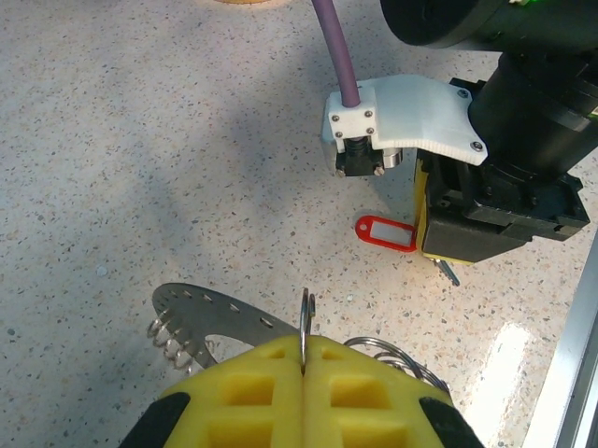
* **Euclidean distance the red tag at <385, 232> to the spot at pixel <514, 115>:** 5.2 in.
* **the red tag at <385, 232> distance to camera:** 10.6 in.
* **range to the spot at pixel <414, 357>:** 9.1 in.
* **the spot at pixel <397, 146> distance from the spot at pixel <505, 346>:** 6.3 in.
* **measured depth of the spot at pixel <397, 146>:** 6.7 in.
